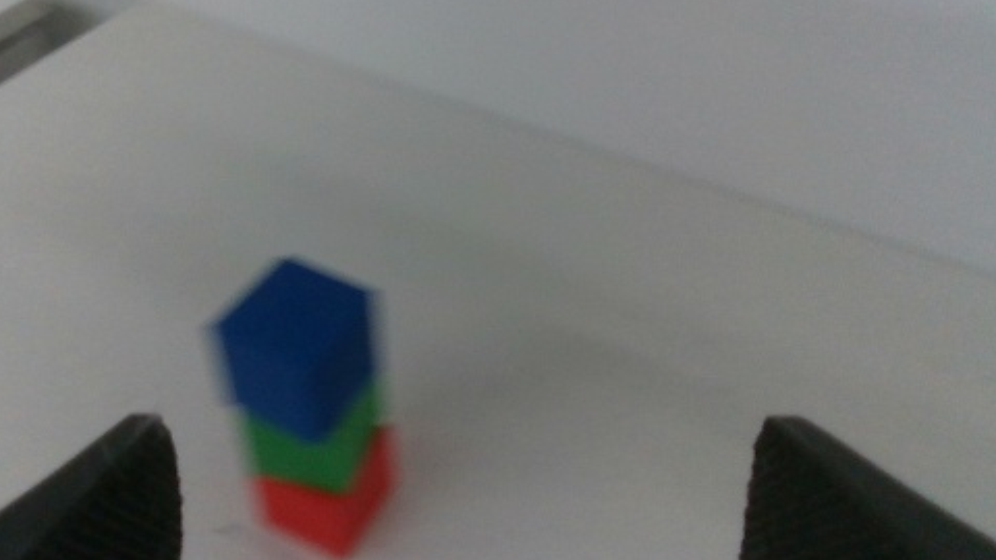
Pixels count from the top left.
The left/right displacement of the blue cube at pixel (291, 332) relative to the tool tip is 2.2 in to the left.
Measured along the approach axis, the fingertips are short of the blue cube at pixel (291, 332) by 9.2 in.
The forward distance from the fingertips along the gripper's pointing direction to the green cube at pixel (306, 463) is 10.2 in.
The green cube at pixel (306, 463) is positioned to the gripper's left.
